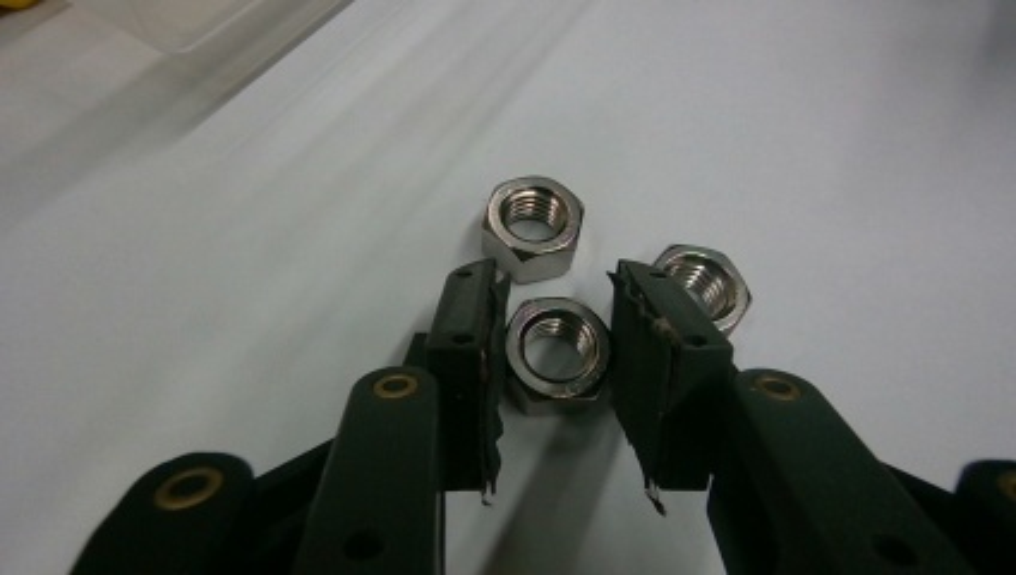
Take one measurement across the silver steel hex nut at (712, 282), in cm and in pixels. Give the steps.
Actual size ≈ 1.8 cm
Edge pixels: (676, 245), (743, 313)
Size in pixels = √((743 - 676)² + (313 - 245)²) = 95 px
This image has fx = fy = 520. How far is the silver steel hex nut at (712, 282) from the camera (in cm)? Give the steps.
Distance = focal length × actual size / size in pixels = 520 × 1.8 / 95 = 9.9 cm
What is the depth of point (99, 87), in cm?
14.1
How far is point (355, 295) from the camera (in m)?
0.116
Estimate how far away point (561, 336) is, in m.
0.100
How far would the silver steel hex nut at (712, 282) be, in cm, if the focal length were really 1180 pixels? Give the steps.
Distance = focal length × actual size / size in pixels = 1180 × 1.8 / 95 = 22.4 cm
